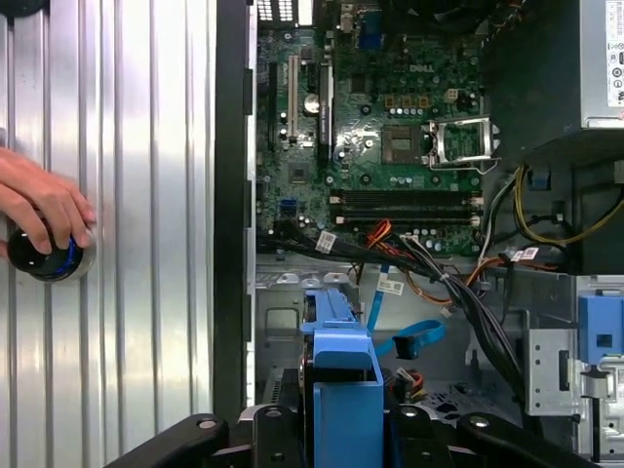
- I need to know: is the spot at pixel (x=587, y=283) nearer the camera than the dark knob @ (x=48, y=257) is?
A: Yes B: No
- A
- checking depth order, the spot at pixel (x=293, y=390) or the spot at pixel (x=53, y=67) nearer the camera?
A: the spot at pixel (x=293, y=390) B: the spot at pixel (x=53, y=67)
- A
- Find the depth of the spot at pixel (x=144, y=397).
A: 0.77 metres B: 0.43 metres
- B
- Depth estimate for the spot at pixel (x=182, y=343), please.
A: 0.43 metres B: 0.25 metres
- A
